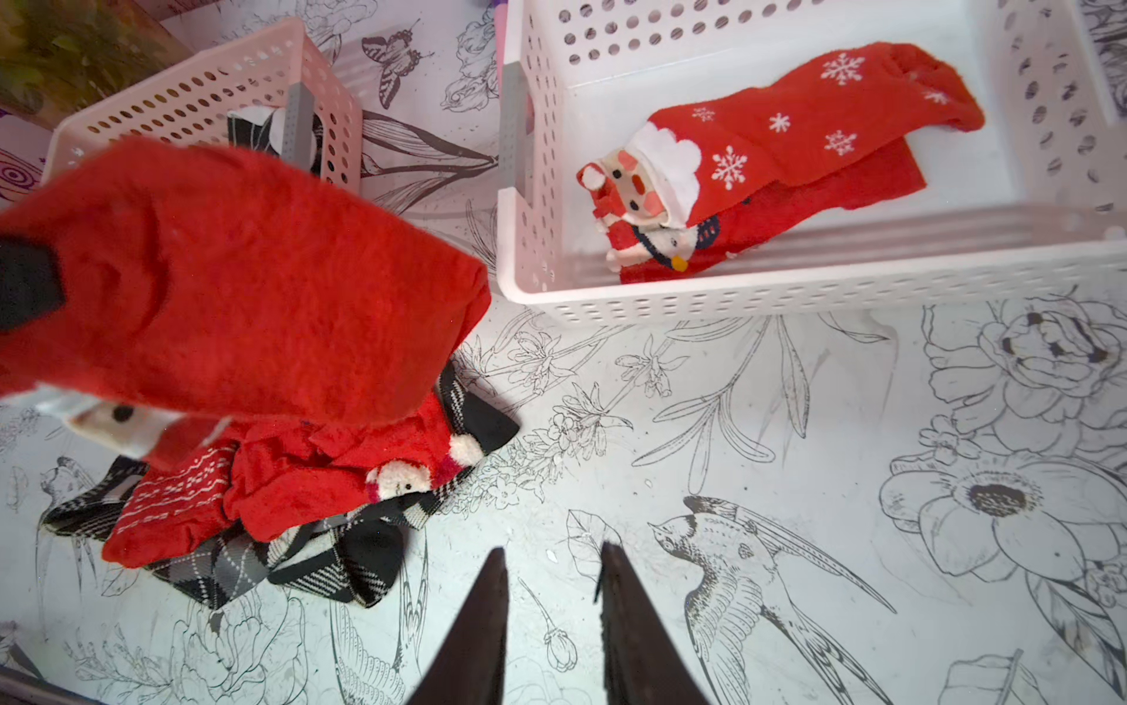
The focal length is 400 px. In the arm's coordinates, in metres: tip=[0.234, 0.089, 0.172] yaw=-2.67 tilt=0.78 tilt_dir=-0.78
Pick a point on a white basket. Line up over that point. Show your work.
White basket: pixel (1011, 224)
Going straight down, the gripper lands at: (631, 504)
Gap right in the picture ≈ 0.215 m
Gap up in the picture ≈ 0.146 m
Picture right, in the arm's axes = (cos(yaw), sin(yaw)) = (cos(-2.67), sin(-2.67)) = (-0.891, -0.454)
Picture up, in the arm's axes = (-sin(yaw), cos(yaw)) = (0.454, -0.891)
Move = gap right * picture right + gap up * picture up = 0.215 * (-0.891, -0.454) + 0.146 * (0.454, -0.891) = (-0.125, -0.228) m
Goal = tip + move = (0.234, 0.089) + (-0.125, -0.228) = (0.109, -0.139) m
Length of the move = sqrt((-0.125)^2 + (-0.228)^2) = 0.260 m
Lined up before moving (within 0.02 m)? 0.260 >= 0.02, so no
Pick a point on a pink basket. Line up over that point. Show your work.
Pink basket: pixel (267, 69)
Going straight down, the gripper lands at: (631, 504)
Gap right in the picture ≈ -0.293 m
Gap up in the picture ≈ 0.328 m
Picture right, in the arm's axes = (cos(yaw), sin(yaw)) = (cos(-2.67), sin(-2.67)) = (-0.891, -0.454)
Picture up, in the arm's axes = (-sin(yaw), cos(yaw)) = (0.454, -0.891)
Move = gap right * picture right + gap up * picture up = -0.293 * (-0.891, -0.454) + 0.328 * (0.454, -0.891) = (0.410, -0.159) m
Goal = tip + move = (0.234, 0.089) + (0.410, -0.159) = (0.644, -0.070) m
Length of the move = sqrt(0.410^2 + (-0.159)^2) = 0.440 m
Lined up before moving (within 0.02 m)? 0.440 >= 0.02, so no
